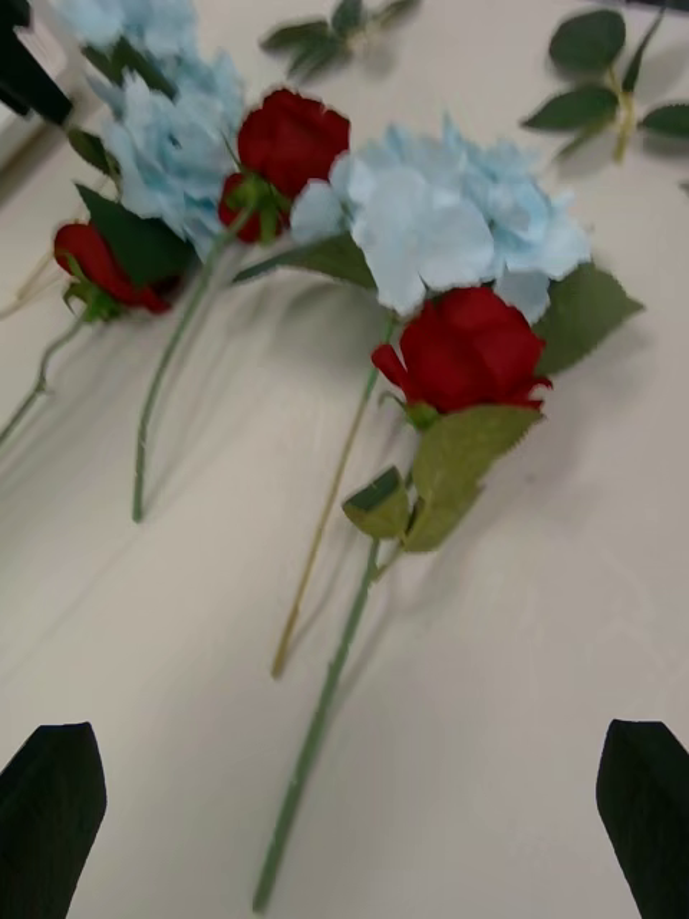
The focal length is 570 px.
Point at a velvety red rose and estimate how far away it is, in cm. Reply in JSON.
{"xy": [474, 346], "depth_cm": 25.4}
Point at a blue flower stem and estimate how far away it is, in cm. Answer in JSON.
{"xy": [142, 438], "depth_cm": 39.1}
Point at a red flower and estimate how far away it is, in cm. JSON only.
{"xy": [86, 247], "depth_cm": 39.7}
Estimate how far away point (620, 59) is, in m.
0.366
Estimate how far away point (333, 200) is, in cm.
31.9
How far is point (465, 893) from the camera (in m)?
0.239
